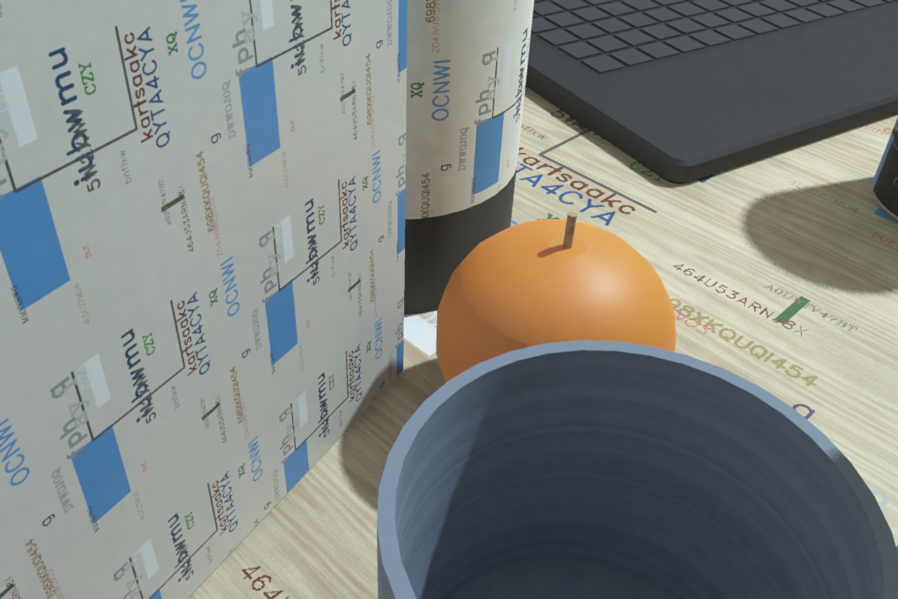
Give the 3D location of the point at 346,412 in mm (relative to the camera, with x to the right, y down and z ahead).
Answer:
(-30, 33, 259)

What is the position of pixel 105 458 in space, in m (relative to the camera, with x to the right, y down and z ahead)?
(-0.067, 0.031, 0.172)

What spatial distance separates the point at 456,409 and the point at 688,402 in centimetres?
5.0

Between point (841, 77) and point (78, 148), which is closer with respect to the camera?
point (78, 148)

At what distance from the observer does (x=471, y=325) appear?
9.10 inches

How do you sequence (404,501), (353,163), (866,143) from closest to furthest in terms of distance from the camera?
(404,501)
(353,163)
(866,143)

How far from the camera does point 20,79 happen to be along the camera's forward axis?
5.00 inches

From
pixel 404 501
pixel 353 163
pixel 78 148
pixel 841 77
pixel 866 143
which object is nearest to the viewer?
pixel 78 148

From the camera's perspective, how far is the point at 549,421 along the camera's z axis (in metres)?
0.193

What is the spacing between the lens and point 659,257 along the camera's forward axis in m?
0.342

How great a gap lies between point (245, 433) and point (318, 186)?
0.206 ft

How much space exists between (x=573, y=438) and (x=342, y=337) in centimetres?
7.4

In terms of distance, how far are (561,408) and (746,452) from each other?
39mm

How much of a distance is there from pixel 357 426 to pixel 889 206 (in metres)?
0.245

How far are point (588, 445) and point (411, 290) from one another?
11.7 cm

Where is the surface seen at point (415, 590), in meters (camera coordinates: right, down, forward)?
(-0.007, 0.065, 0.195)

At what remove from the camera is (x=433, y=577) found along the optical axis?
203 millimetres

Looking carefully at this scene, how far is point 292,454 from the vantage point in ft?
0.785

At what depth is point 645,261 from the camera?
0.804 feet

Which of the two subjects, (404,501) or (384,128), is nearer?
(404,501)

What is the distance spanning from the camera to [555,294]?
0.224 metres

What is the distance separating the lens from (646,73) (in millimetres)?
445

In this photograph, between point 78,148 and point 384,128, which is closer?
point 78,148
